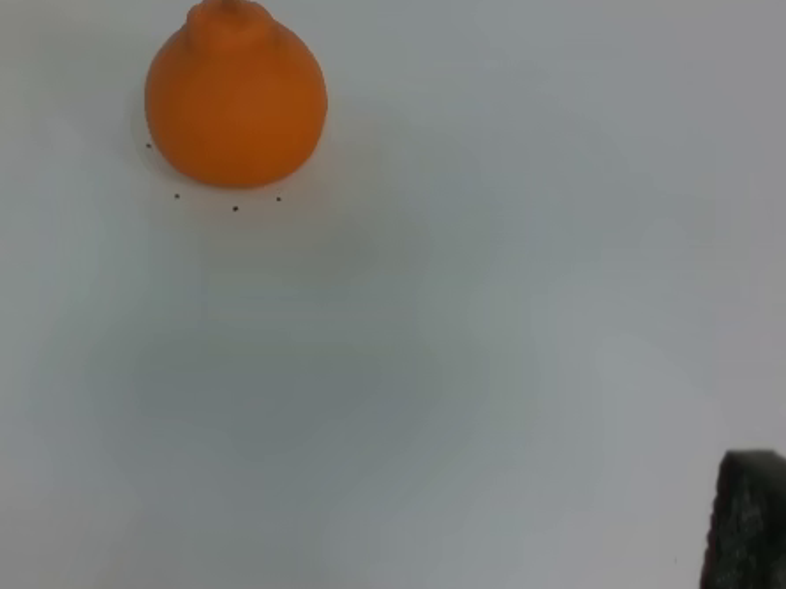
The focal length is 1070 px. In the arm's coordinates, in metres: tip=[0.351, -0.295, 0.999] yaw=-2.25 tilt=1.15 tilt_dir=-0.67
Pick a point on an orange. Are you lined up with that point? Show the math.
Orange: pixel (235, 99)
Spot straight below the gripper: below the image
Gap right in the image ≈ -0.010 m
Gap up in the image ≈ 0.312 m
Image right, in the arm's axes = (cos(yaw), sin(yaw)) = (cos(-2.25), sin(-2.25)) = (-0.628, -0.778)
Image up, in the arm's axes = (-sin(yaw), cos(yaw)) = (0.778, -0.628)
Move = gap right × image right + gap up × image up = -0.010 × (-0.628, -0.778) + 0.312 × (0.778, -0.628) = (0.249, -0.188) m
New position = tip + move = (0.351, -0.295) + (0.249, -0.188) = (0.600, -0.483) m
Length of the move = √(0.249² + (-0.188)²) = 0.312 m
Lined up (within 0.02 m)? 0.312 ≥ 0.02, so no
